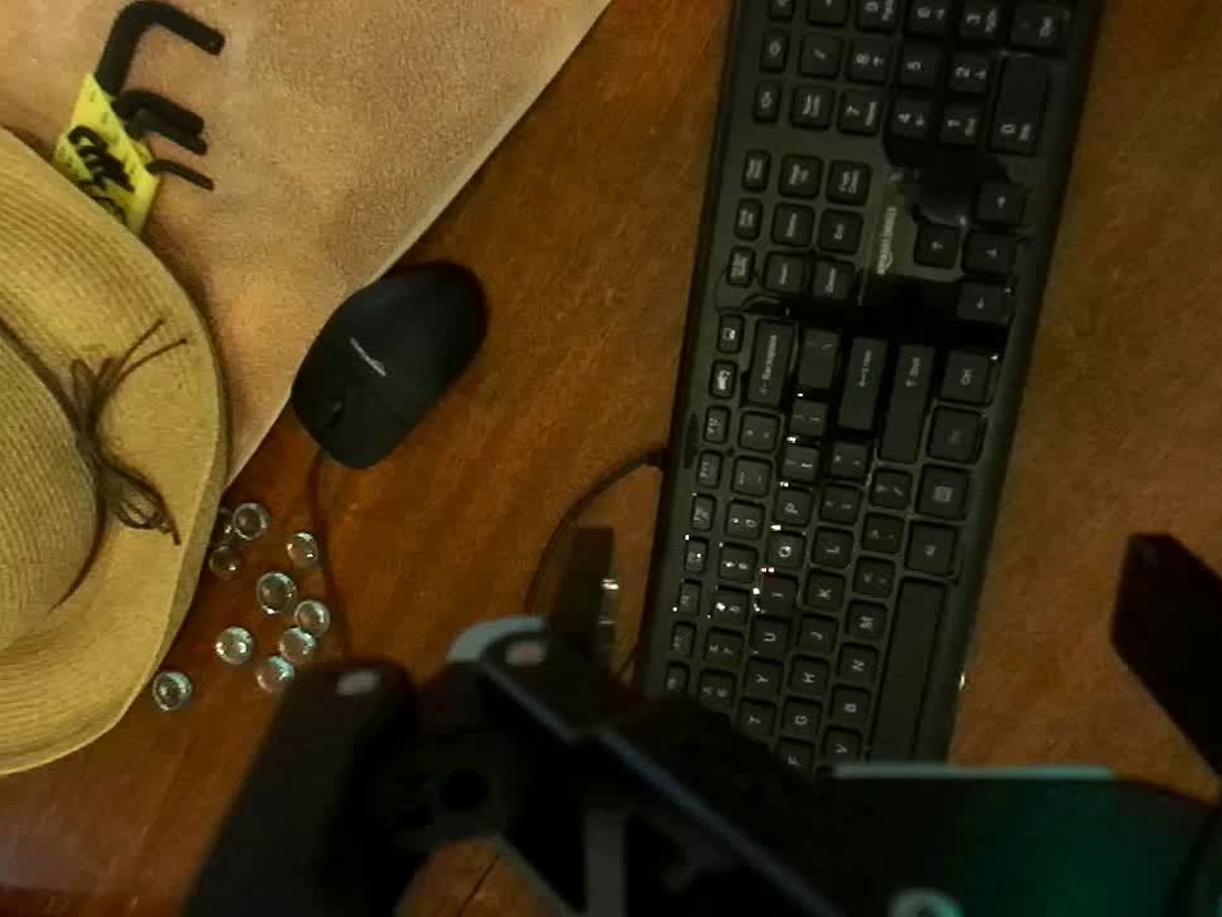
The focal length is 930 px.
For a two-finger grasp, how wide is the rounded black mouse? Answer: 2.4 inches
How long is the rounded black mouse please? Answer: 4.2 inches
